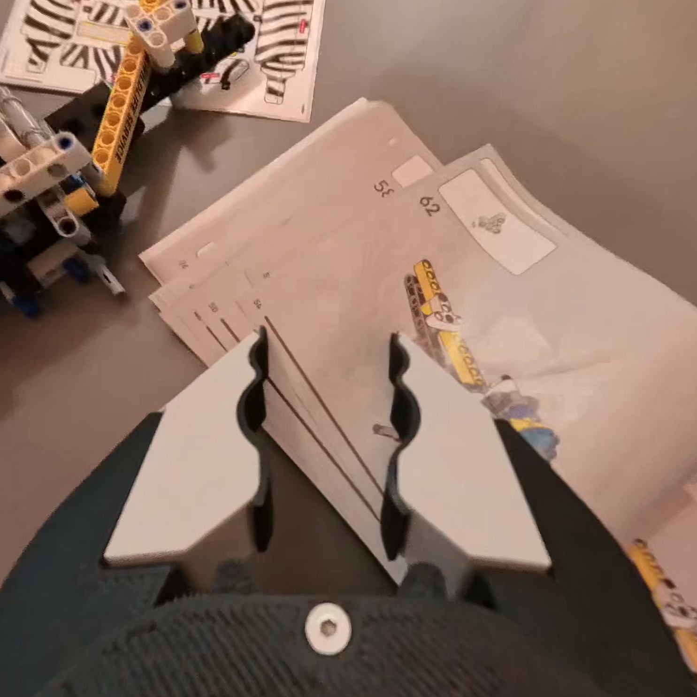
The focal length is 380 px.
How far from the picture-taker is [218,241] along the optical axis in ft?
0.535

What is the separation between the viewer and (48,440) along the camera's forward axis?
0.141m

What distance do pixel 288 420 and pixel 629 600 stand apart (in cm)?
11.4

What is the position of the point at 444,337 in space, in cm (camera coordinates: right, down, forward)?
(3.8, -0.4, 15.4)

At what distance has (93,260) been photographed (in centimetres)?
15.0

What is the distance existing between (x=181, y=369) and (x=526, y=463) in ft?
0.422

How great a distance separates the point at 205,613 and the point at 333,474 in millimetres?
99

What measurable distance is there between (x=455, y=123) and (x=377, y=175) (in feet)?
0.153

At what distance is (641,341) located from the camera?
13.1cm

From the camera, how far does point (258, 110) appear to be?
0.583 ft

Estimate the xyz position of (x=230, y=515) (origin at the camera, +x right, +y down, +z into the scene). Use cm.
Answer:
(-2.1, 3.0, 6.6)

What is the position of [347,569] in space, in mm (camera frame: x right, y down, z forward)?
(-1, 84, 140)

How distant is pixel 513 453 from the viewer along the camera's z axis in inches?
3.25

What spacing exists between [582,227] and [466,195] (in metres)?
0.054

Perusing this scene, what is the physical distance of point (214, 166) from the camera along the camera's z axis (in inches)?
6.73

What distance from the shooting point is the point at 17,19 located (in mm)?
178

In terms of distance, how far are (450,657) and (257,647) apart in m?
0.024

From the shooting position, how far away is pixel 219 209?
6.57 inches
